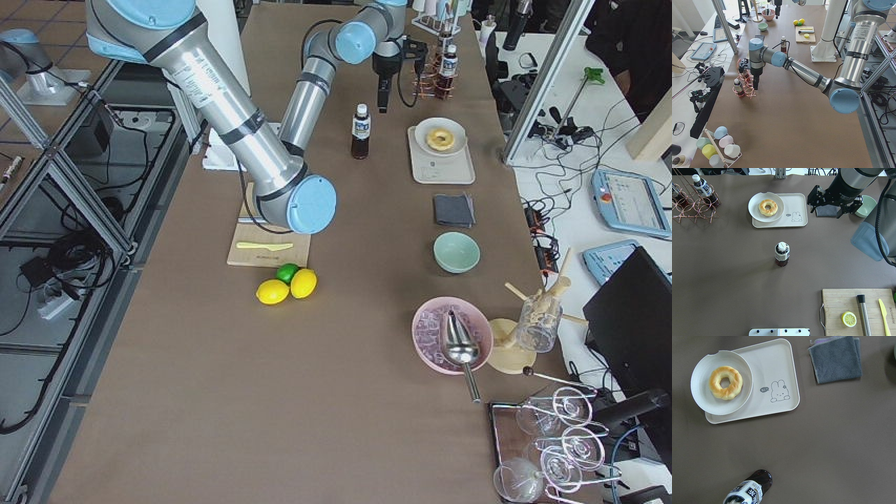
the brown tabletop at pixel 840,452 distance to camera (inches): 17.7
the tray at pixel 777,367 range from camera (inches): 19.4
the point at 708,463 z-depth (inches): 20.5
